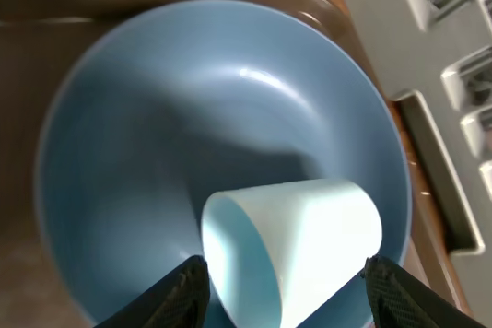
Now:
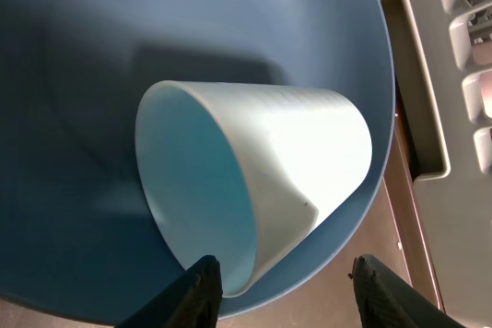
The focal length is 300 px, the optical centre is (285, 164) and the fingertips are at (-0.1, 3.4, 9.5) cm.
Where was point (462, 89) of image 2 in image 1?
[480, 174]
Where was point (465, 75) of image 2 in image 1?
[481, 161]
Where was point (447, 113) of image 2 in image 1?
[471, 194]
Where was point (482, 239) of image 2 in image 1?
out of view
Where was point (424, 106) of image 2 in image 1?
[450, 188]
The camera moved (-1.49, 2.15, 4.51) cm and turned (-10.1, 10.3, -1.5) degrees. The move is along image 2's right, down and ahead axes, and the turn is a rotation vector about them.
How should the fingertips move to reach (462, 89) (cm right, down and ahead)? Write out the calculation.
Same point in image 1: (480, 174)
Lens distortion: small
Corrected for the turn = (480, 174) rotated by (10.1, -10.3, 1.5) degrees = (412, 126)
Parallax in x = 412 - 462 = -50 px
Pixels from centre = 412 - 285 = 127 px
Depth = (focal length · move right - pixels from centre · move ahead) / parallax = (300 · (-1.49) - 127 · 4.51) / (-50) = (-447 - 572.77) / (-50) = -1019.77 / (-50) = 20.4 cm
Right of the camera ≈ 12.2 cm
Down from the camera ≈ -5.1 cm
From the fingertips = (right, down, depth) - fingertips = (12.2, -5.1, 20.4) - (-0.1, 3.4, 9.5) = (12.3, -8.5, 10.9) cm
Between the fingers? no
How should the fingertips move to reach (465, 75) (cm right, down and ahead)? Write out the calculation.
Same point in image 1: (481, 161)
Lens distortion: small
Corrected for the turn = (481, 161) rotated by (10.1, -10.3, 1.5) degrees = (414, 114)
Parallax in x = 414 - 465 = -51 px
Pixels from centre = 414 - 285 = 129 px
Depth = (focal length · move right - pixels from centre · move ahead) / parallax = (300 · (-1.49) - 129 · 4.51) / (-51) = (-447 - 581.79) / (-51) = -1028.79 / (-51) = 20.2 cm
Right of the camera ≈ 12.3 cm
Down from the camera ≈ -6.1 cm
From the fingertips = (right, down, depth) - fingertips = (12.3, -6.1, 20.2) - (-0.1, 3.4, 9.5) = (12.4, -9.5, 10.7) cm
Between the fingers? no
